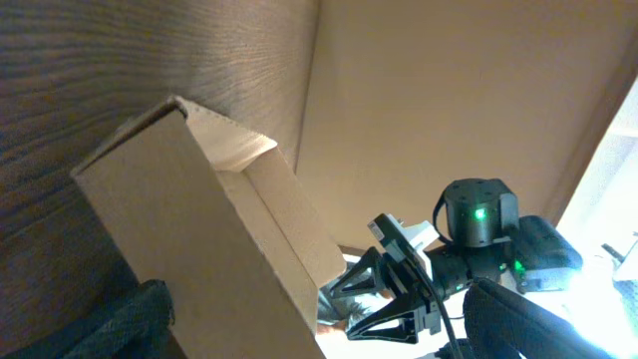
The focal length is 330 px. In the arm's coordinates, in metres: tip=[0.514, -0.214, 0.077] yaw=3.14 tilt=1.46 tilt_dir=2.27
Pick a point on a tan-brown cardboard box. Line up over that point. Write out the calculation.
Tan-brown cardboard box: at (186, 180)
Spot straight below the gripper: (30, 241)
Gap right in the picture ≈ 0.027 m
Gap up in the picture ≈ 0.001 m
Picture right, in the arm's axes = (cos(yaw), sin(yaw)) = (cos(3.14), sin(3.14)) = (-1.000, 0.002)
Picture up, in the arm's axes = (-sin(yaw), cos(yaw)) = (-0.002, -1.000)
Move = gap right × picture right + gap up × picture up = 0.027 × (-1.000, 0.002) + 0.001 × (-0.002, -1.000) = (-0.027, -0.001) m
New position = tip + move = (0.514, -0.214) + (-0.027, -0.001) = (0.487, -0.215) m
Distance to move = √((-0.027)² + (-0.001)²) = 0.027 m
Lined up already (within 0.02 m)? 0.027 ≥ 0.02, so no
